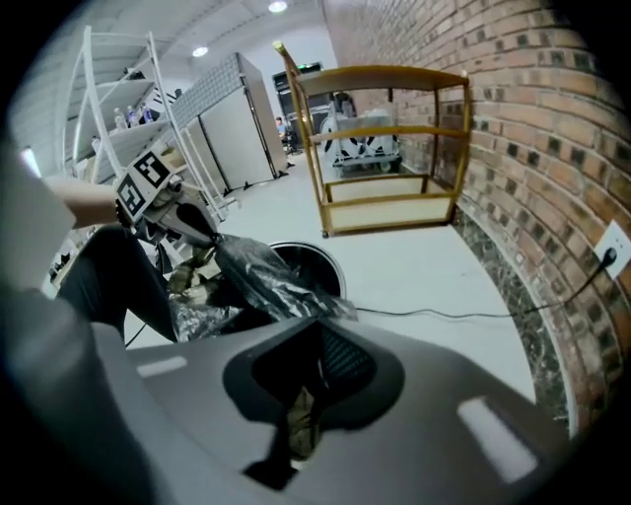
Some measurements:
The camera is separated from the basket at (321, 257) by 26.1 cm.
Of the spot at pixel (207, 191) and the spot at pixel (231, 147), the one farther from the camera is the spot at pixel (231, 147).
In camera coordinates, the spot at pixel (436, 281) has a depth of 45.3 cm.
